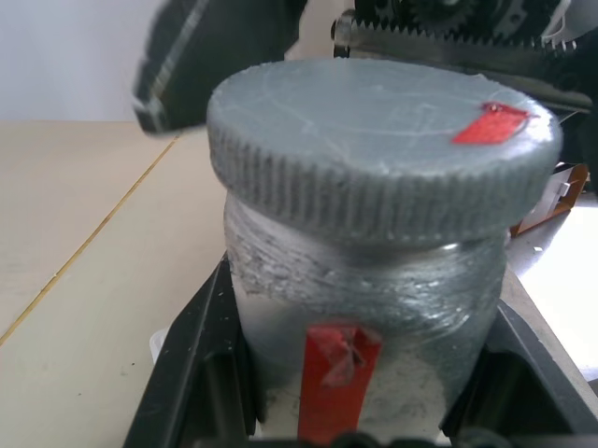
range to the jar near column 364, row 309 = 5 cm.
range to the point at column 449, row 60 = 9 cm.
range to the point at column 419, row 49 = 9 cm.
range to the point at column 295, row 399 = 6 cm.
